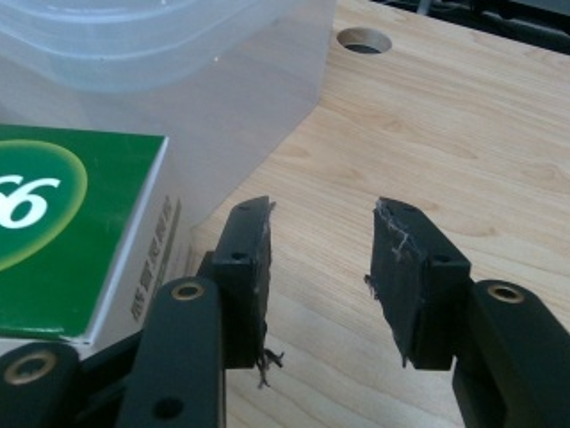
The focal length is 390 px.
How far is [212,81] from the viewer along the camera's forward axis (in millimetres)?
156

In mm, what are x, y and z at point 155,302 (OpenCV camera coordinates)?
(-23, 16, 69)

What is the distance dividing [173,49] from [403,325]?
0.362 feet

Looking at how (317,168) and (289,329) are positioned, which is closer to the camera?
(289,329)

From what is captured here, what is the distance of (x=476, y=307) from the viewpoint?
0.07 metres

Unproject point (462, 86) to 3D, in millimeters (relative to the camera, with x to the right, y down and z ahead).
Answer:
(140, -101, 305)

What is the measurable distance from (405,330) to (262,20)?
14.2 cm

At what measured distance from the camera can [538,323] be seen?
0.206 feet

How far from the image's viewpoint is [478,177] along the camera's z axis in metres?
0.24

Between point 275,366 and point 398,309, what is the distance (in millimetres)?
89

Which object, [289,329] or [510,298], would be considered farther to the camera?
[289,329]

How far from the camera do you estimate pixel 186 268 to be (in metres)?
0.18

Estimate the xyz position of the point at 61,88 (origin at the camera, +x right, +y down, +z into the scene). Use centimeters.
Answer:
(-7.6, -4.3, 13.1)

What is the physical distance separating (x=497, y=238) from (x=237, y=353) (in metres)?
0.18

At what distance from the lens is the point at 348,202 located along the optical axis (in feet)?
0.72

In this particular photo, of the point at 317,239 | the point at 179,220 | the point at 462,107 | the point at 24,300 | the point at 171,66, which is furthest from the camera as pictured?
the point at 462,107

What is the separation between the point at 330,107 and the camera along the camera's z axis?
277 mm

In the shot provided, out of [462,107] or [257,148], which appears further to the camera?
[462,107]

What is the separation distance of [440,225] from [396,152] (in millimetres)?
60

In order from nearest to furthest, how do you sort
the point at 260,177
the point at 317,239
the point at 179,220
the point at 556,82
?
the point at 179,220
the point at 317,239
the point at 260,177
the point at 556,82

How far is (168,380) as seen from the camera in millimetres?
53

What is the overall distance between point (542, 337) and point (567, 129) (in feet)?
0.93

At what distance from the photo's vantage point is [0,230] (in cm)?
10.5
